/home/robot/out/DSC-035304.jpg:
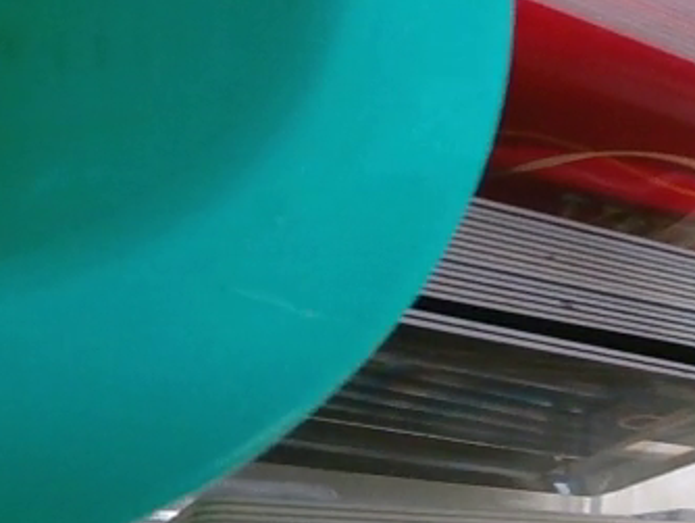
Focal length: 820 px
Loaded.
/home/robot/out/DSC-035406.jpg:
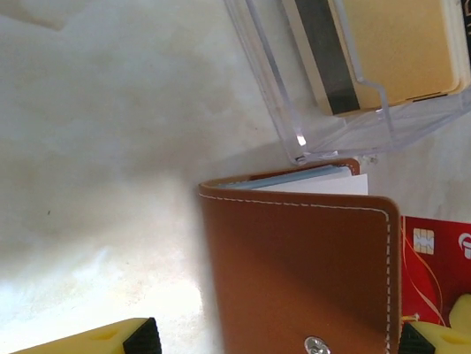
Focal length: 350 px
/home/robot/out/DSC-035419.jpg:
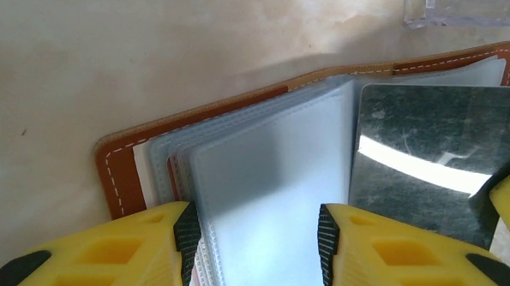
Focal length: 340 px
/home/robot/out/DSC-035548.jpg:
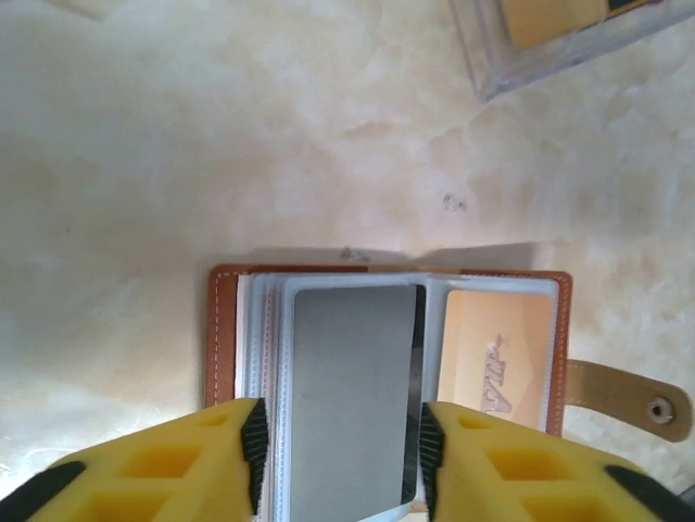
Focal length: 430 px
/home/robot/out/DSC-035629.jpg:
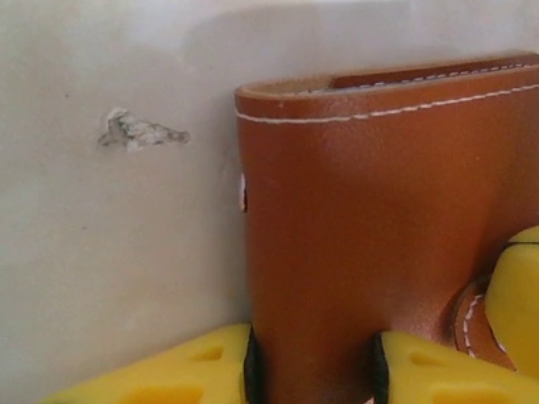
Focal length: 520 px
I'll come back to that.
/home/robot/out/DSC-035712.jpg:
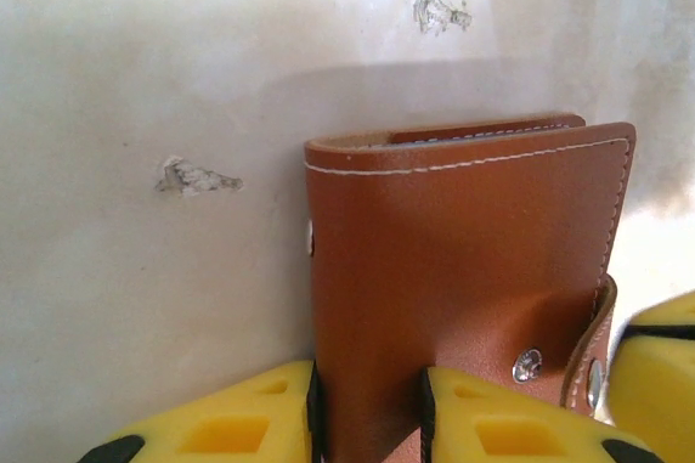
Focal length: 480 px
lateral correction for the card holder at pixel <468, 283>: right
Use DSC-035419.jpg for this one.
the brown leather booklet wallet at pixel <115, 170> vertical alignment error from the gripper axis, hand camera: up by 0.017 m
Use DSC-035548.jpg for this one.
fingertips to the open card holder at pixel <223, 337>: 0.055 m
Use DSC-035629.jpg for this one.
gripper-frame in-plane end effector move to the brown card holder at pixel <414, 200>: right by 0.015 m and up by 0.030 m
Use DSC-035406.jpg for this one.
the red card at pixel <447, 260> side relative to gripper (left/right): right
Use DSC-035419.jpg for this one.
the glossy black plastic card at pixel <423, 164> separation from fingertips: 0.062 m
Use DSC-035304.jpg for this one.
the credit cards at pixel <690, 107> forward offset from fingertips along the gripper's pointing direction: 0.026 m
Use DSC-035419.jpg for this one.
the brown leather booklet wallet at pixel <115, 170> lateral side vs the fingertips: left
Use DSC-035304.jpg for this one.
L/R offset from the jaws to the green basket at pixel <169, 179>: left by 0.013 m
